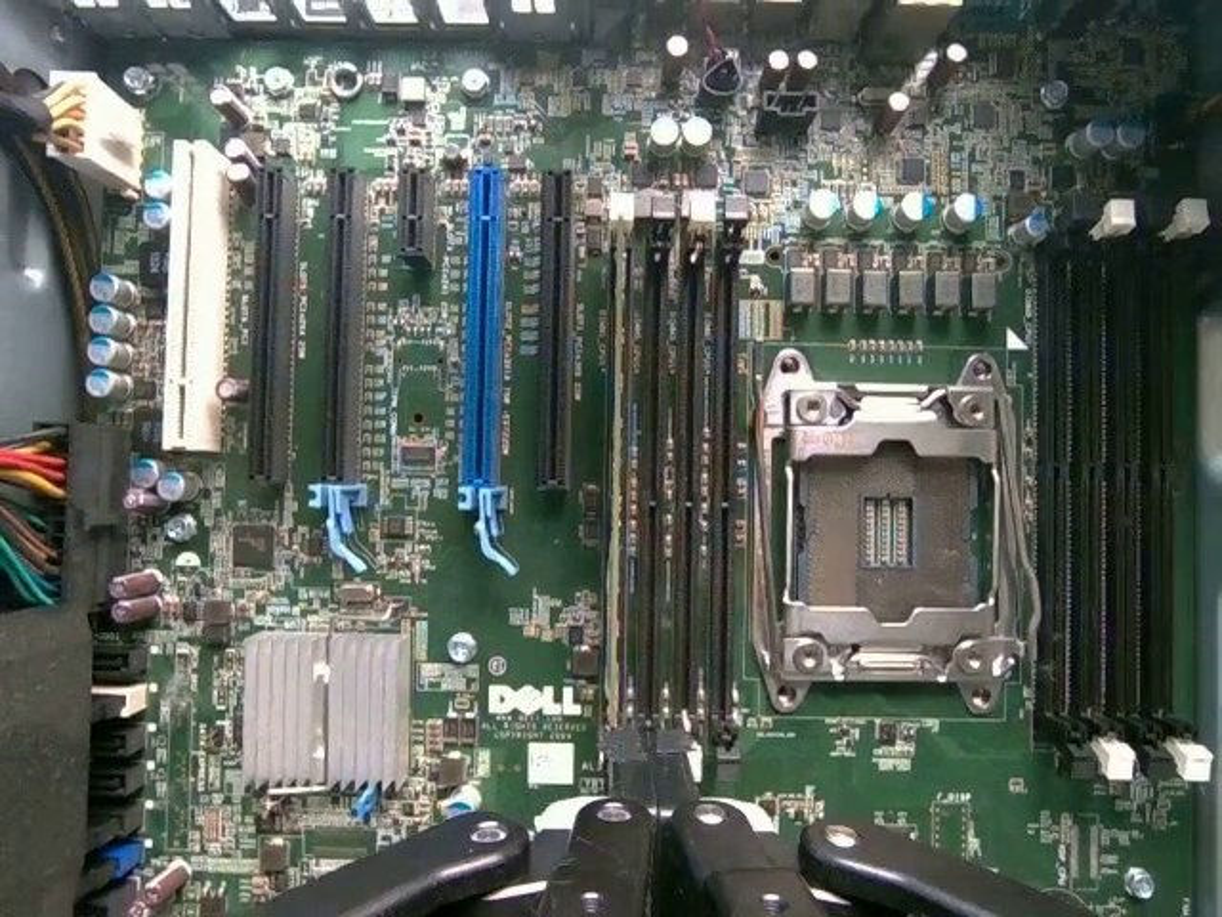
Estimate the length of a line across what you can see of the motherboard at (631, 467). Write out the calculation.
Real size ~ 30.2 cm
Opposite edges: (133, 472), (1183, 462)
Apparent size = sqrt((1183 - 133)**2 + (472 - 462)**2) = 1050 px
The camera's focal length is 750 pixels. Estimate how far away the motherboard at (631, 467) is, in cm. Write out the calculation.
Distance from the camera = focal length * real size / apparent size = 750 * 30.2 / 1050 = 21.6 cm
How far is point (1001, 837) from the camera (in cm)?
21.4
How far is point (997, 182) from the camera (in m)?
0.220
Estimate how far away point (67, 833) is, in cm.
18.6
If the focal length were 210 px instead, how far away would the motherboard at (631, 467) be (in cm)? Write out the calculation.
Distance from the camera = focal length * real size / apparent size = 210 * 30.2 / 1050 = 6.0 cm
